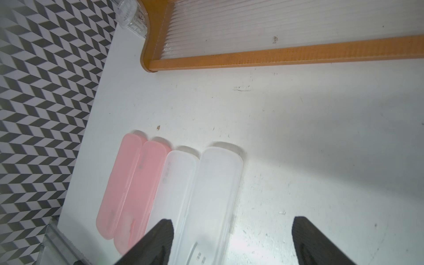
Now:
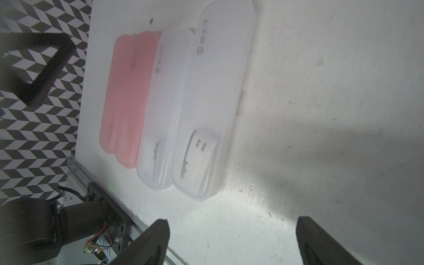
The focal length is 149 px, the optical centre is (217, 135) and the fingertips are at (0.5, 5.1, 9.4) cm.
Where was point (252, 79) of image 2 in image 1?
[240, 208]
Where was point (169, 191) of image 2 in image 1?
out of view
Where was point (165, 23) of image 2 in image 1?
[172, 134]
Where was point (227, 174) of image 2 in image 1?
out of view
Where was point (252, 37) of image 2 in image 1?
[239, 176]
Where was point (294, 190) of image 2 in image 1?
out of view
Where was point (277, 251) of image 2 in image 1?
out of view
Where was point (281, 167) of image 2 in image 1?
out of view
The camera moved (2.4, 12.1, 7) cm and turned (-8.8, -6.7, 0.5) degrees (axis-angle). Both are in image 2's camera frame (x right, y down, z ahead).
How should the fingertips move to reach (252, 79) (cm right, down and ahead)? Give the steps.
Same point in image 1: (240, 208)
Lens distortion: small, but non-square pixels can throw off triangulation
Depth by eye ≈ 15.6 cm
Right of the camera ≈ 3.7 cm
Down from the camera ≈ -5.6 cm
Offset = (right, down, depth) − fingertips = (3.7, -5.6, 15.6) − (0.5, 5.1, 9.4) = (3.2, -10.7, 6.2) cm
Between the fingers? no
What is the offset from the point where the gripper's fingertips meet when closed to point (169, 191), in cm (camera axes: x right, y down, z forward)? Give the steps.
Same point in image 1: out of view, so can't triangulate
Depth by eye ≈ 21.4 cm
Right of the camera ≈ -7.0 cm
Down from the camera ≈ 7.5 cm
Offset = (right, down, depth) − fingertips = (-7.0, 7.5, 21.4) − (0.5, 5.1, 9.4) = (-7.5, 2.4, 12.0) cm
Between the fingers? no
